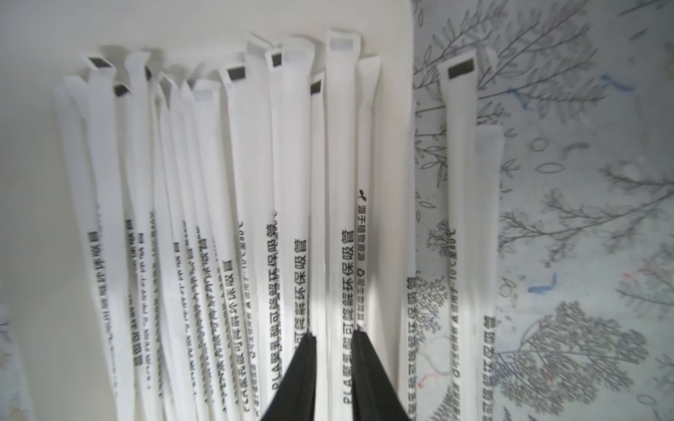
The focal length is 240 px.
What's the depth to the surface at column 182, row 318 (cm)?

The depth is 13.7 cm.

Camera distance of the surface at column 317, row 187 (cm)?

It's roughly 11.6 cm from the lens.

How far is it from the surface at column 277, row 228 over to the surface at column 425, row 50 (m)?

My estimate is 0.105 m.

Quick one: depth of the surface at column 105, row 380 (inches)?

Around 5.9 in.

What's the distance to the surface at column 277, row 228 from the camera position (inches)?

Close to 4.8 in.

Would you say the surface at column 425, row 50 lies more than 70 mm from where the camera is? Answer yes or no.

yes

